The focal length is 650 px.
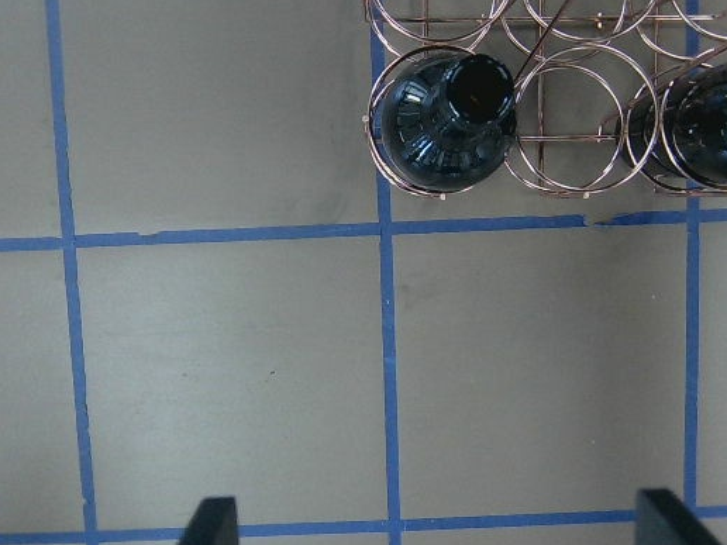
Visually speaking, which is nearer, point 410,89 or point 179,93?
point 410,89

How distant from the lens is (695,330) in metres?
0.50

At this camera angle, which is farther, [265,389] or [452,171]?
[265,389]

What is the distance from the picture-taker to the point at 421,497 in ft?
1.72

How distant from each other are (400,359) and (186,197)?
20.7 cm

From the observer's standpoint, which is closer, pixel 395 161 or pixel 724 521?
pixel 395 161

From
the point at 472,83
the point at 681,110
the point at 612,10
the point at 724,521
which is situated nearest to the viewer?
the point at 472,83

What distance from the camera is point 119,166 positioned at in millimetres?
502

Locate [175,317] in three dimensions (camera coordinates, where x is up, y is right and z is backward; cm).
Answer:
(-3.5, -14.6, -51.4)

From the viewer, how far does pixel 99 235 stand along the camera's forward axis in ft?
1.67

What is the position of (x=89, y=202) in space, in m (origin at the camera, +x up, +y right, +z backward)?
(0.054, -0.210, -0.506)

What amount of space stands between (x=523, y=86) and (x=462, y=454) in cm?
28.5

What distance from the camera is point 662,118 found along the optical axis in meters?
0.39

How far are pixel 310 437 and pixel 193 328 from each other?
12.6 cm

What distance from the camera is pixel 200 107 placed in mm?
495

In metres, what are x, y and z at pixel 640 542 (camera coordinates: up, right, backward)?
(-0.060, 0.061, -0.143)

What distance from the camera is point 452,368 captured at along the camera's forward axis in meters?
0.51

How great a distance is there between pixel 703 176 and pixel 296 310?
299 mm

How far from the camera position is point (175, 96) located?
19.48 inches

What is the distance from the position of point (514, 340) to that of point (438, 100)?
28.6 centimetres

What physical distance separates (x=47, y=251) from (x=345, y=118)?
252 millimetres

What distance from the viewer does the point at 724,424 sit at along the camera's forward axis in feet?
1.67

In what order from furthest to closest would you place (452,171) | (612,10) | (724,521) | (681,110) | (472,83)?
(724,521) > (612,10) > (681,110) > (452,171) > (472,83)
